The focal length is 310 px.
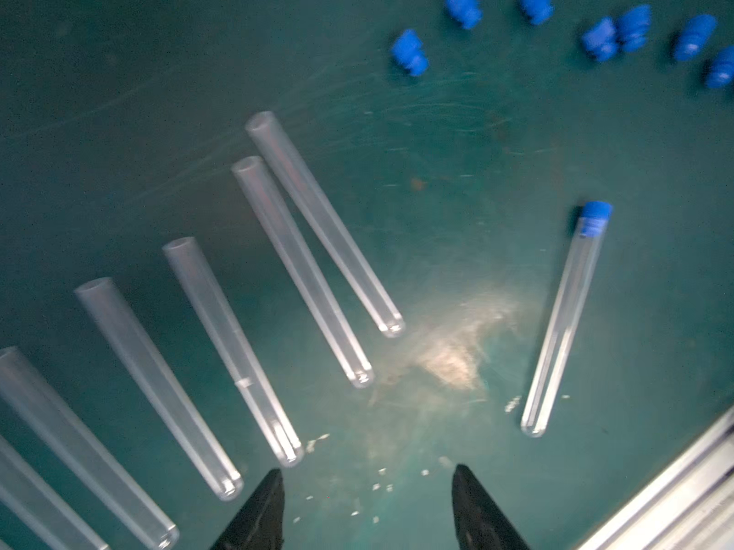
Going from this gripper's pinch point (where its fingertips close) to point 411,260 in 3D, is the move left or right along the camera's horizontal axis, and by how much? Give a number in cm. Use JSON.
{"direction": "right", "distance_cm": 2.9}

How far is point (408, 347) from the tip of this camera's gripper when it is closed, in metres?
0.121

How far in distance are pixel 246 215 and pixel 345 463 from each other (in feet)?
0.557

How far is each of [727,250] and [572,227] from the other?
133 millimetres

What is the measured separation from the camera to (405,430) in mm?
215

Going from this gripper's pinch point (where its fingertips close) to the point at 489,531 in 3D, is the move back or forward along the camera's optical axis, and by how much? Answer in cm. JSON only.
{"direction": "back", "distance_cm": 2.9}

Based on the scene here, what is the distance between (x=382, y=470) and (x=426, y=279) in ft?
0.430

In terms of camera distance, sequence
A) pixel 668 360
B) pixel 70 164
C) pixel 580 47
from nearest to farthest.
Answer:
pixel 70 164
pixel 580 47
pixel 668 360

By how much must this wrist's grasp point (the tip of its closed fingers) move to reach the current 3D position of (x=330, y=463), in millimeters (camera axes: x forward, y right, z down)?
(116, -26, 69)

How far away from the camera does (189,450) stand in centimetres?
19.8

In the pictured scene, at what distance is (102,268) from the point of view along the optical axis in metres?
0.186

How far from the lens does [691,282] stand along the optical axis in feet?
0.764

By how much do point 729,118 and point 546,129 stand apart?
0.475 ft

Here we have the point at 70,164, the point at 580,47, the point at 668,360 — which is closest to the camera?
the point at 70,164

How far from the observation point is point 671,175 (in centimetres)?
22.5

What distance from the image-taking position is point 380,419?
0.695 feet

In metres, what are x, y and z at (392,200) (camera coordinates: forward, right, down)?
(0.203, 0.016, -0.045)

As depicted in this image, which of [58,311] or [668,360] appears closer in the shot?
[58,311]

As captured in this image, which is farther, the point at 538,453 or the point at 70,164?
the point at 538,453

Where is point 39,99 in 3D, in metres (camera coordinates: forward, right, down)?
(0.177, -0.184, -0.092)

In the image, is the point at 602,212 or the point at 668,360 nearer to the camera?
the point at 602,212

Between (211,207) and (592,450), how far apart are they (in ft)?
1.051

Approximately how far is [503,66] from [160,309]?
263mm

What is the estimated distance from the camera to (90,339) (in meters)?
0.187

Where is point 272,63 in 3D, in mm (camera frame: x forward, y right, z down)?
(190, -57, -119)

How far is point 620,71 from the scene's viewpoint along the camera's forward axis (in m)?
0.215

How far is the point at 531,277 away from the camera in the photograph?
0.218 metres
